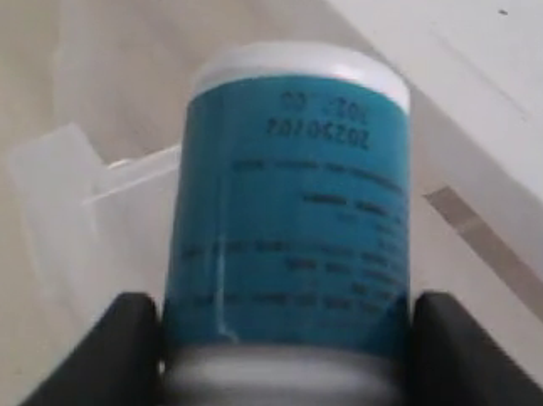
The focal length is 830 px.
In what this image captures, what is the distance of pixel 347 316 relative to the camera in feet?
0.338

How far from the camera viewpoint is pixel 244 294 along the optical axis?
0.339ft

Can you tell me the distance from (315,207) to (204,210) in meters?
0.015

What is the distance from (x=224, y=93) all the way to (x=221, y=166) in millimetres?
11

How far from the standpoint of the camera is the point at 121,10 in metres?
0.365

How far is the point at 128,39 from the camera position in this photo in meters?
0.372

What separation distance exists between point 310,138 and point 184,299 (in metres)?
0.027

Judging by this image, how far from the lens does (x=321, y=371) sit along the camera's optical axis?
0.099 metres

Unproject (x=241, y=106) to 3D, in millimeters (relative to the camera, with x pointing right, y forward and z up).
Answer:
(-4, 113, 13)

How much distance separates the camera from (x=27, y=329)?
15.93 inches

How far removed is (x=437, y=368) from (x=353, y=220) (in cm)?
2.1

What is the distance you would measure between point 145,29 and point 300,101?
0.255m

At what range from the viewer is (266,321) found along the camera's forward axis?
102 millimetres

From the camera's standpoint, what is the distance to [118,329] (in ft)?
0.341

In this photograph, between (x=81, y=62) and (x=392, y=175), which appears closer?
(x=392, y=175)

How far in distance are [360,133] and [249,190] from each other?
1.7 cm

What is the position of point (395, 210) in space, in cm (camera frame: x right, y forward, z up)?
(1.7, 11.3, -0.1)

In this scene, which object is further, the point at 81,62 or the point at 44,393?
the point at 81,62

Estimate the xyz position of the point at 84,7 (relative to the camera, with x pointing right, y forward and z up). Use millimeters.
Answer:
(-90, 398, 95)

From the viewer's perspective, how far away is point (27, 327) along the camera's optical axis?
405 millimetres
